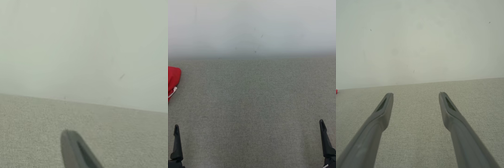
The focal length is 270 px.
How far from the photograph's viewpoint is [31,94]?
2.147 ft

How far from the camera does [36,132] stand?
1.149ft

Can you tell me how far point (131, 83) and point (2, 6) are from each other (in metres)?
0.347

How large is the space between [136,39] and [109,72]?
0.287 feet

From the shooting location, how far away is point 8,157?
0.944ft

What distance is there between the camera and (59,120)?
40.0 centimetres

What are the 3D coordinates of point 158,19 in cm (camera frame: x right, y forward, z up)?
(14.7, 66.1, 13.2)

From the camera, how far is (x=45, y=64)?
0.636m

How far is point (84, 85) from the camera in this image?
2.220ft

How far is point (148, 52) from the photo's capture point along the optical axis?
68.3 cm

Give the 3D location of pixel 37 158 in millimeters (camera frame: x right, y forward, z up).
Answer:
(-50, 301, -84)

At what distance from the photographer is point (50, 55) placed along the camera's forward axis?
631 mm

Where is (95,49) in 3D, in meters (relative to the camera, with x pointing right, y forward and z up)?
(0.022, 0.652, 0.076)

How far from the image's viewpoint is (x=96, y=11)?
62.4 cm
